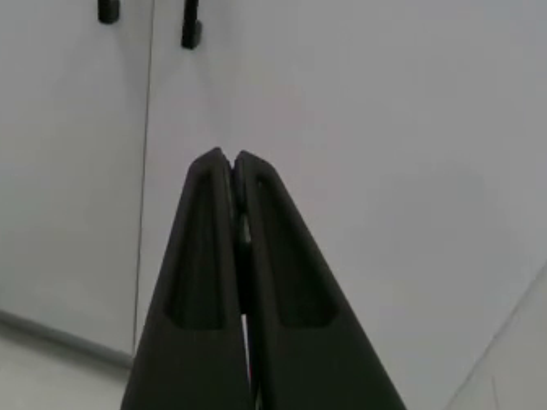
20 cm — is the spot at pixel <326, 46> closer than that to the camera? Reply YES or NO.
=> NO
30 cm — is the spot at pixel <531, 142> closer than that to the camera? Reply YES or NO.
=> NO
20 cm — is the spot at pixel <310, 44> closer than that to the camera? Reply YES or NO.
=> NO
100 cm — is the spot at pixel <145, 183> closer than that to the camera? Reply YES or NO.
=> YES
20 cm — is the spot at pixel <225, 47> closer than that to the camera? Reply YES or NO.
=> NO
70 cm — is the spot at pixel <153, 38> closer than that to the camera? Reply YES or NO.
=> YES
